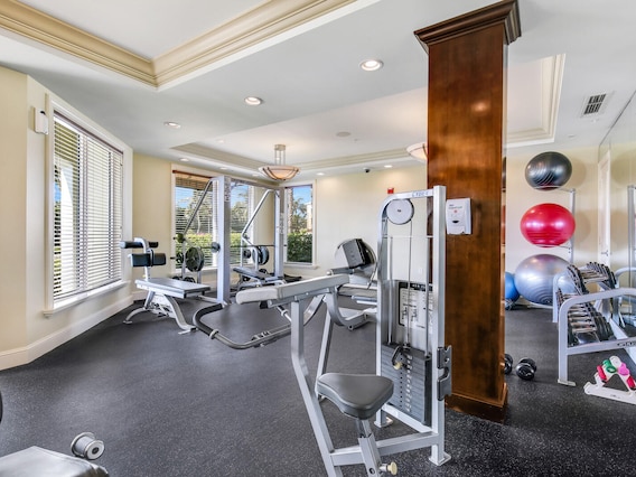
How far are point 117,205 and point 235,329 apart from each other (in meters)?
2.61

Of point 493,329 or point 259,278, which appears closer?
point 493,329

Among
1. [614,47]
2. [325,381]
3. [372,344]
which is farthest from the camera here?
[372,344]

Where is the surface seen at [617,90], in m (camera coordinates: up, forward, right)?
(1.40, 3.05, 2.82)

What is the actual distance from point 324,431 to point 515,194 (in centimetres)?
534

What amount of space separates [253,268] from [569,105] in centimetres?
544

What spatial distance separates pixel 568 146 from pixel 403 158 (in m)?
2.44

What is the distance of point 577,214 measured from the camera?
4.95 meters

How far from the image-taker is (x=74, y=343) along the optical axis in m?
3.46

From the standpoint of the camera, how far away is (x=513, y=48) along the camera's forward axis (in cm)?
234

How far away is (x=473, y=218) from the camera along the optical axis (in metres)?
2.00

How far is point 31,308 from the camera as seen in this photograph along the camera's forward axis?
299 cm

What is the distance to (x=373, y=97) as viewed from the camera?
3.18 m

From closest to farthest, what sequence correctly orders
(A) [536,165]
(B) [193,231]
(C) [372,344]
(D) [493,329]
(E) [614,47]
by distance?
(D) [493,329] → (E) [614,47] → (C) [372,344] → (A) [536,165] → (B) [193,231]

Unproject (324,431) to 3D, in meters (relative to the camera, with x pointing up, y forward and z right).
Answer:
(-0.84, 1.42, 0.03)

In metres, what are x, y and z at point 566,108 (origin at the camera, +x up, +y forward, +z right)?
(1.41, 3.49, 2.68)

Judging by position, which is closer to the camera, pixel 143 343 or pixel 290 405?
pixel 290 405

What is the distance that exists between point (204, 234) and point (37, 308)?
349 cm

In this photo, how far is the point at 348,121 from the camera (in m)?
4.40

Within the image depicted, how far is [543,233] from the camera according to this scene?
446 centimetres

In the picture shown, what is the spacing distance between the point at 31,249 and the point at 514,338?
4.93 m

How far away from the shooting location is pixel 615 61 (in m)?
2.55

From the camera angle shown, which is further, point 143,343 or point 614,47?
point 143,343
